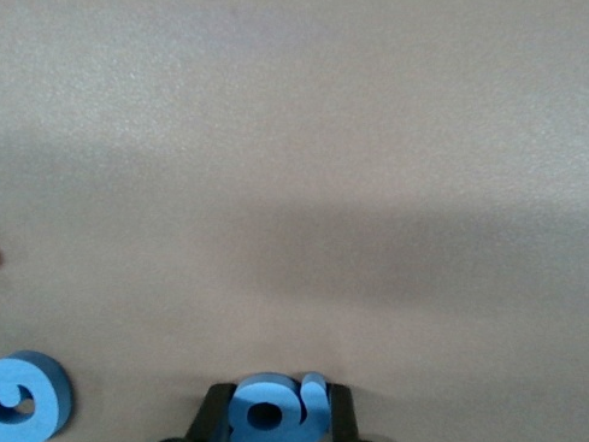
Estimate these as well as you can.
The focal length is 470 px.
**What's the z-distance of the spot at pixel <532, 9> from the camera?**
0.140 meters

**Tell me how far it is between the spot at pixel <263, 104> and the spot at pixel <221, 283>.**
0.058 meters

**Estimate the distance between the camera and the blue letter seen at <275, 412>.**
0.154 meters

